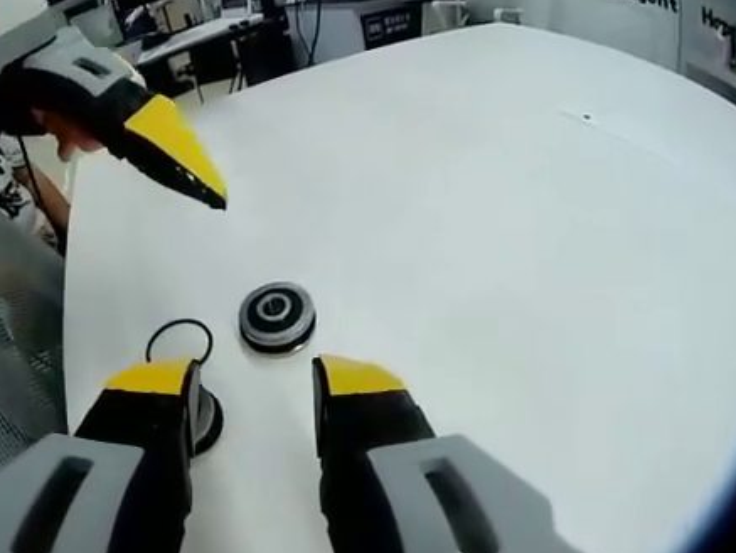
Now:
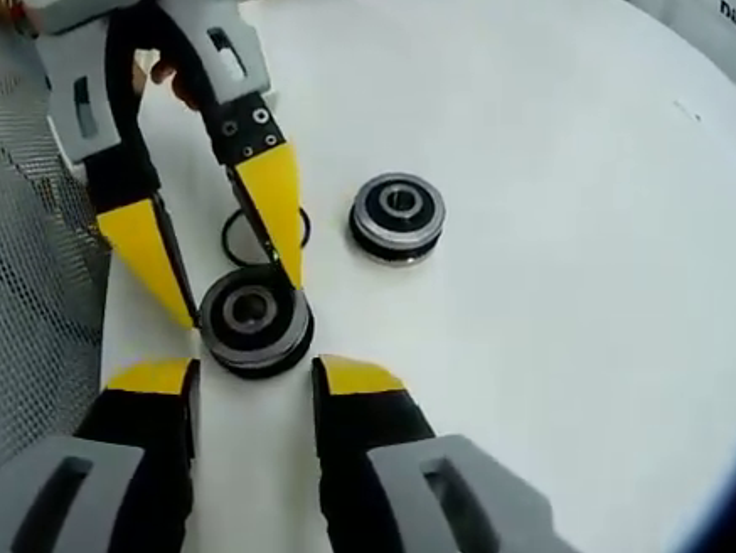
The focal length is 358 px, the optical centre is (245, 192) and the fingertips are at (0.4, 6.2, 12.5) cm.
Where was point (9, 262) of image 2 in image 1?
out of view
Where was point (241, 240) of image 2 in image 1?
[162, 355]
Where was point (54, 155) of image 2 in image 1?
[3, 299]
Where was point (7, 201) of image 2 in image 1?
out of view
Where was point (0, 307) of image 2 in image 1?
out of view
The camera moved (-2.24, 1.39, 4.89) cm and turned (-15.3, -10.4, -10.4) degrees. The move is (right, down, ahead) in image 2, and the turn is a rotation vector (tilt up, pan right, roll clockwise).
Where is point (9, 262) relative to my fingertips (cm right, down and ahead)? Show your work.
In image 1: out of view, so can't triangulate
Estimated depth ≈ 17.6 cm
Right of the camera ≈ -14.0 cm
Down from the camera ≈ 4.1 cm
Offset = (right, down, depth) - fingertips = (-14.0, 4.1, 17.6) - (0.4, 6.2, 12.5) = (-14.4, -2.1, 5.1) cm
Between the fingers? no
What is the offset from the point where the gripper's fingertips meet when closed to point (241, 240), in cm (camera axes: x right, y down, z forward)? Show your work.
In image 1: (162, 355)
Lens distortion: too large to triangulate
Estimated depth ≈ 17.5 cm
Right of the camera = (x - centre x) · depth / focal length = (241 - 245) · 17.5 / 358 = -0.2 cm
Down from the camera = (y - centre y) · depth / focal length = (240 - 192) · 17.5 / 358 = 2.3 cm
Offset = (right, down, depth) - fingertips = (-0.2, 2.3, 17.5) - (0.4, 6.2, 12.5) = (-0.6, -3.9, 5.0) cm
Between the fingers? no
